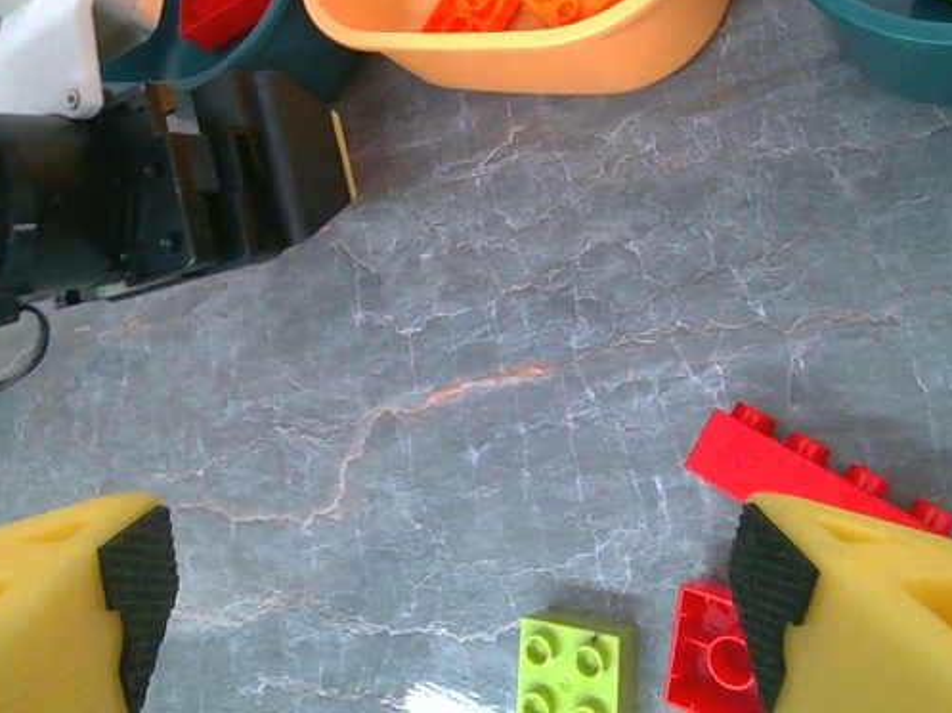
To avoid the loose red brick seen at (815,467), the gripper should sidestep left.
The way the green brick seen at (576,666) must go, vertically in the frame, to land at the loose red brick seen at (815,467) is up.
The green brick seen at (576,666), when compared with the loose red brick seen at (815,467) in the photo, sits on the left.
